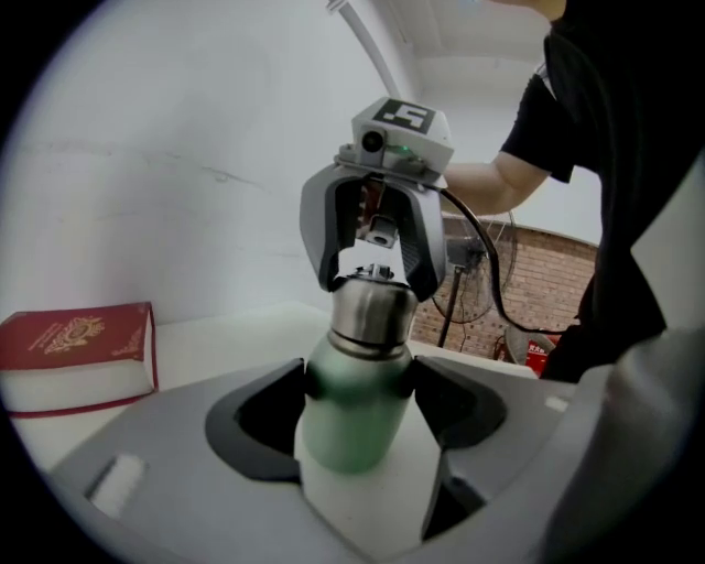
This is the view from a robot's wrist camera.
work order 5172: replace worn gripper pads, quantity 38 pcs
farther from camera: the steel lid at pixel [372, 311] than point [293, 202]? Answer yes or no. no
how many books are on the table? just one
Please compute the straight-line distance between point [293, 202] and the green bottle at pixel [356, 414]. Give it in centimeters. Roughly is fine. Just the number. 46
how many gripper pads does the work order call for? it calls for 38 pcs.
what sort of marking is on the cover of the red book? it has an ornate gold emblem on it.
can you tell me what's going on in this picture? a gripper's jaws are around a green bottle with a metallic cap on a white table, while a second gripper reaches for the top of it and a person in black stands behind.
